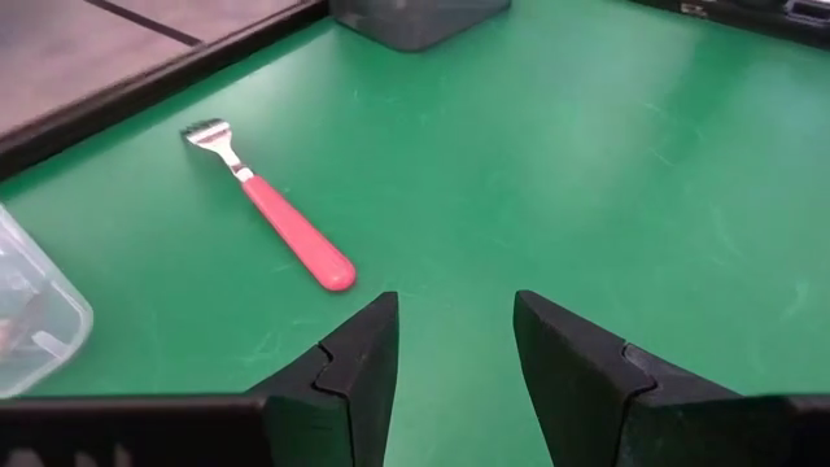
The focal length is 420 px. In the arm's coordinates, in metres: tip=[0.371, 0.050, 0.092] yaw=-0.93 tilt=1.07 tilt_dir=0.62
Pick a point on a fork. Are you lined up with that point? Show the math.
Fork: at (280, 217)
Where the gripper would land if lowered vertically: (433, 426)
Offset right in the picture ≈ -0.087 m
Offset up in the picture ≈ 0.110 m
Picture right, in the arm's axes = (cos(yaw), sin(yaw)) = (cos(-0.93), sin(-0.93)) = (0.598, -0.802)
Picture up, in the arm's axes = (-sin(yaw), cos(yaw)) = (0.802, 0.598)
Move = offset right × picture right + offset up × picture up = -0.087 × (0.598, -0.802) + 0.110 × (0.802, 0.598) = (0.036, 0.136) m
Target = tip + move = (0.371, 0.050) + (0.036, 0.136) = (0.407, 0.186) m
Length of the move = √(0.036² + 0.136²) = 0.141 m
Lined up (within 0.02 m)? 0.141 ≥ 0.02, so no
